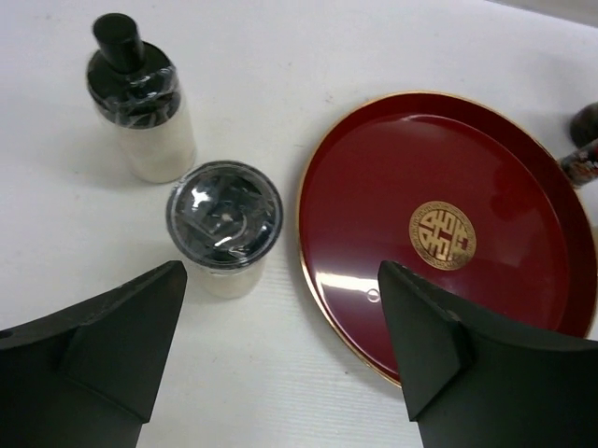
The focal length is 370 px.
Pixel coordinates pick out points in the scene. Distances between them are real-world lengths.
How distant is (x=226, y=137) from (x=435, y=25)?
1.012 ft

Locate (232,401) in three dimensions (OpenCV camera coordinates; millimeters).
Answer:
(-48, 137, 287)

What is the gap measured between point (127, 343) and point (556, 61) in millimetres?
588

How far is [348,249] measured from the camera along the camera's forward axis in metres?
0.337

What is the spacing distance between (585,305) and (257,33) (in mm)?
434

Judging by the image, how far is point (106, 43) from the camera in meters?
0.206

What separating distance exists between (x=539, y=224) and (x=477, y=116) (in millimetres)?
132

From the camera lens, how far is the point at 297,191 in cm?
35.1

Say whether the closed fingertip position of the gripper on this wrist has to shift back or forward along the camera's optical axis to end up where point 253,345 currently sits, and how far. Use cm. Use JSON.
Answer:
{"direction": "forward", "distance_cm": 15.3}

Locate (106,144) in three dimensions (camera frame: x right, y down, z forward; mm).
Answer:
(-173, -79, 336)

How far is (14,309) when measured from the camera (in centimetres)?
28.3

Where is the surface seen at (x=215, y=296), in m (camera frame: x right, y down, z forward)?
(-0.065, 0.057, 0.307)

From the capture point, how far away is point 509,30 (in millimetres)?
469

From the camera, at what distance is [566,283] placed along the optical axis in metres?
0.360

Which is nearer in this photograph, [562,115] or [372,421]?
[372,421]

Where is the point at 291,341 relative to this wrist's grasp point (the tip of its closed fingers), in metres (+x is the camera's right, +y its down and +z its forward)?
(0.005, 0.078, 0.159)

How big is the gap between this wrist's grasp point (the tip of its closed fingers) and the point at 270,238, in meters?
0.049

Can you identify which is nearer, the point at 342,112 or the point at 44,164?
the point at 44,164

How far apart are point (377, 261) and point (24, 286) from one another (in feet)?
0.977

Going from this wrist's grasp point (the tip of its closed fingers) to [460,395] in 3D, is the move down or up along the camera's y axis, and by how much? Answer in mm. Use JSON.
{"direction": "down", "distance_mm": 20}

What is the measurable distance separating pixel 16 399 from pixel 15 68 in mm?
403

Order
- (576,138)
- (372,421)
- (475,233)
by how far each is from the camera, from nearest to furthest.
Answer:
1. (372,421)
2. (475,233)
3. (576,138)

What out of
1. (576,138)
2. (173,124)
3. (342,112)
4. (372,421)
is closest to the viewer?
(173,124)

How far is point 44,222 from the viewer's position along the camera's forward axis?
307 mm

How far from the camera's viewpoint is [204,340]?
0.298 metres

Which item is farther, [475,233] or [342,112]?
[342,112]

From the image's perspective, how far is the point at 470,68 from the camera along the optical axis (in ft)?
1.435
